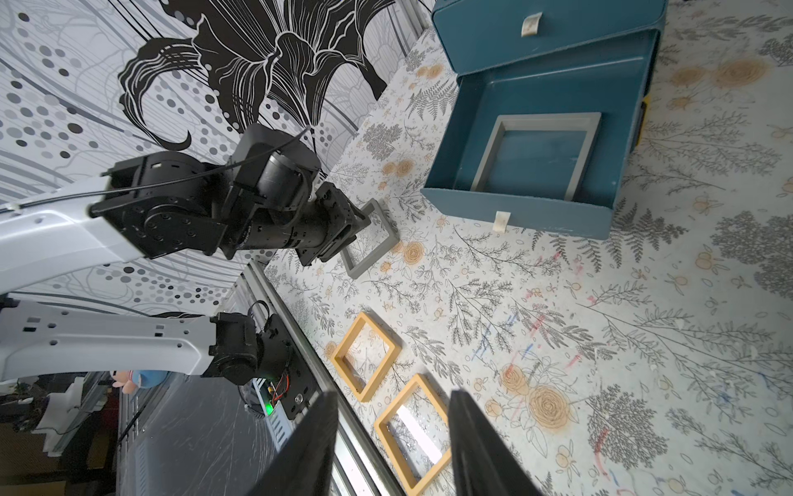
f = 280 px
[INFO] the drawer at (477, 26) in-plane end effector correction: 8.3 cm right, then 14.9 cm up
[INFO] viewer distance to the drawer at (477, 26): 28.1 cm
